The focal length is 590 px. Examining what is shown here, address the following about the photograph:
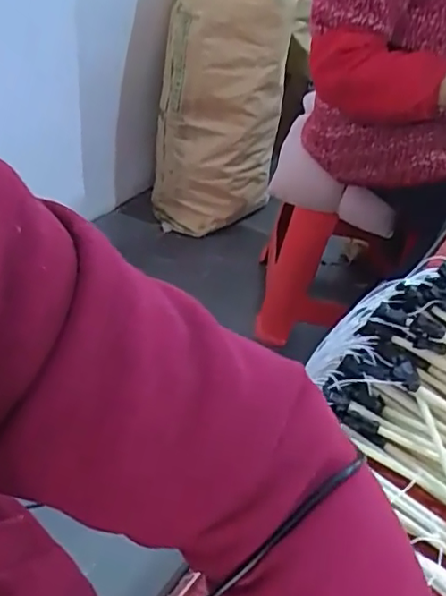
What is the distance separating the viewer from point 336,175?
112.1 cm

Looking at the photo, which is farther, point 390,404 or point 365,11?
point 365,11

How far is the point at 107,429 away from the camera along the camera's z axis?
199 millimetres

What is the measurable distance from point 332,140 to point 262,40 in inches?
18.81

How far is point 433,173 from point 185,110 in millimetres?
808

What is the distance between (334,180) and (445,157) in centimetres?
23.1

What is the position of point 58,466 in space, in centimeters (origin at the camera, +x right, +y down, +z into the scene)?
(-5.8, 6.0, 20.7)

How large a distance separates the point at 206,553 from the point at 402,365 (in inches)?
10.41

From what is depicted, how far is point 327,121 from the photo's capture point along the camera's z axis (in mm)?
1051

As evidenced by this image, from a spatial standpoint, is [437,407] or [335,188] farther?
[335,188]

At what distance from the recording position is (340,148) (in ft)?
3.456

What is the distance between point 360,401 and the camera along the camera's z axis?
0.479 meters

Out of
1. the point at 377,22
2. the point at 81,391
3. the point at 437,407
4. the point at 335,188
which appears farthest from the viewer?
the point at 335,188

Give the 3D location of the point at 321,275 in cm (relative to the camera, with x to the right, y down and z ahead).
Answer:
(29.0, -6.8, 174.3)

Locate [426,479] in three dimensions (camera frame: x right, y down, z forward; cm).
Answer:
(14.8, 13.2, 43.5)

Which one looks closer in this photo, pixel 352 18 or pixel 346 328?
pixel 346 328

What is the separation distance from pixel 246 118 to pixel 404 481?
49.05 inches

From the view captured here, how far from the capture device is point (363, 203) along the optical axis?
112.8 cm

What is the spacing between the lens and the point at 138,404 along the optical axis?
0.651 ft

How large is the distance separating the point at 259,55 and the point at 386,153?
1.976 feet

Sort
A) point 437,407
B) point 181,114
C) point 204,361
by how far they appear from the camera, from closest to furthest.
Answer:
point 204,361 → point 437,407 → point 181,114

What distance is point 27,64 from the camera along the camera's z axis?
1224 millimetres

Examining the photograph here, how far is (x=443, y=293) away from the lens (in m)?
0.468
